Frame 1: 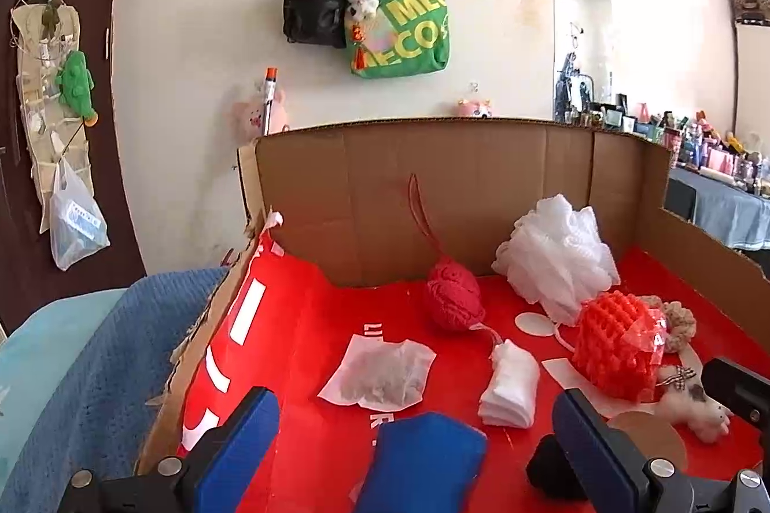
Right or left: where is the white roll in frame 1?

right

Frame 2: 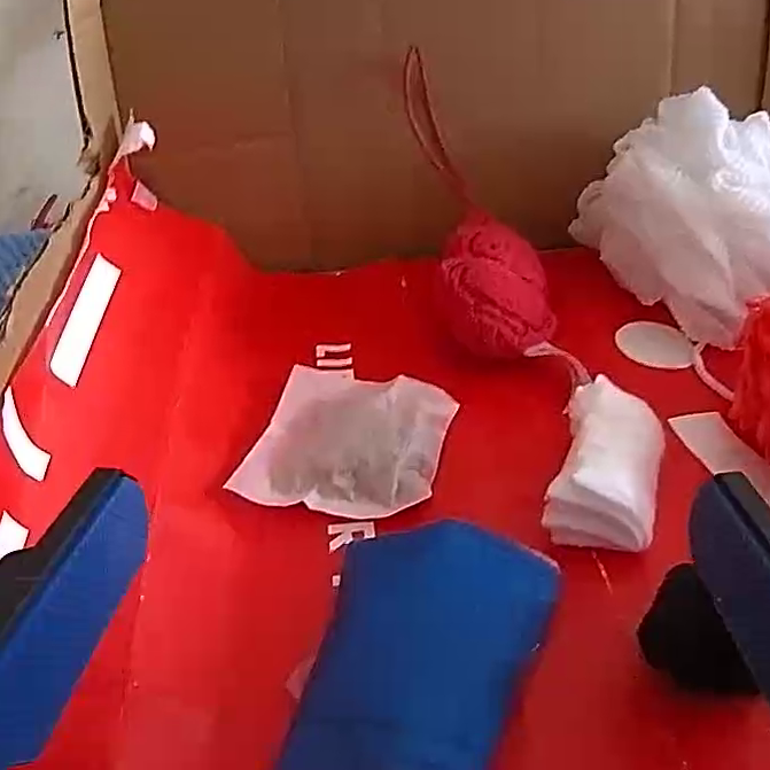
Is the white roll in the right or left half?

right

